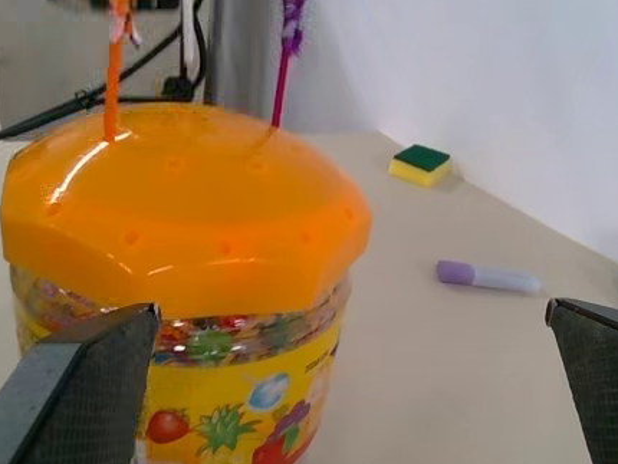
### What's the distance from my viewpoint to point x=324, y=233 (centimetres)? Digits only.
18

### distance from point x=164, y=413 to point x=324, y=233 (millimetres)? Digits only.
80

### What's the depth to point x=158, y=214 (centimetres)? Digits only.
17

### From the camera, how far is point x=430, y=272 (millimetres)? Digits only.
547

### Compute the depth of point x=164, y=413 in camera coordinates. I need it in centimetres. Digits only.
19

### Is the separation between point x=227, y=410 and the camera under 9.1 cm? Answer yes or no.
No.

